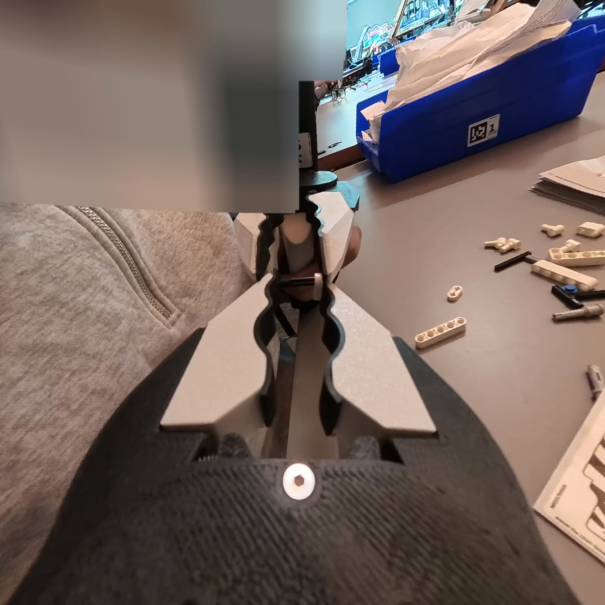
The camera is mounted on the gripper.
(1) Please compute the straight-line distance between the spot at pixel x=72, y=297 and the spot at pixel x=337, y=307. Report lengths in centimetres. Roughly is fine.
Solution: distance from the spot at pixel x=72, y=297 to the spot at pixel x=337, y=307 is roughly 14 cm
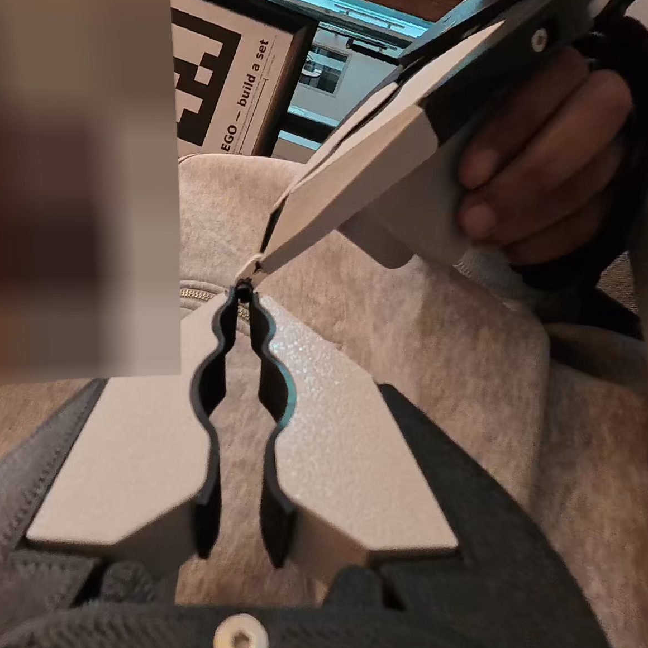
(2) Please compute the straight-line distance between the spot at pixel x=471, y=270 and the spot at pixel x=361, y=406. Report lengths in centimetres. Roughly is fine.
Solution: distance from the spot at pixel x=471, y=270 to the spot at pixel x=361, y=406 is roughly 18 cm
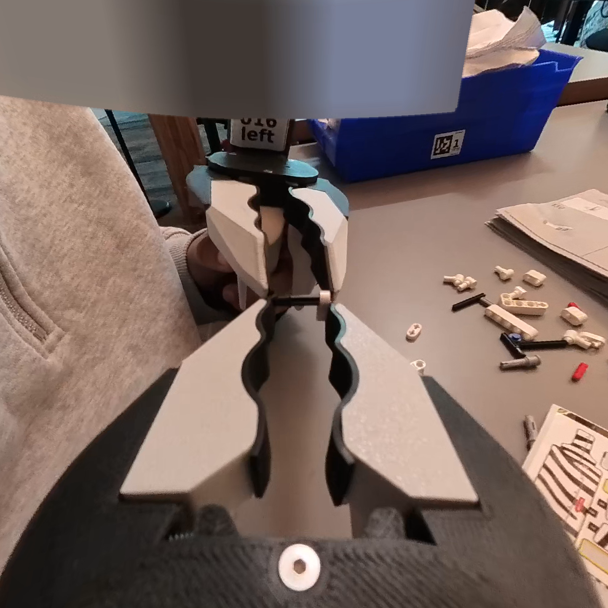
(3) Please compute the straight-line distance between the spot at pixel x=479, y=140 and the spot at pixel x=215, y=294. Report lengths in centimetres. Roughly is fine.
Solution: distance from the spot at pixel x=479, y=140 to the spot at pixel x=215, y=294 is roughly 41 cm
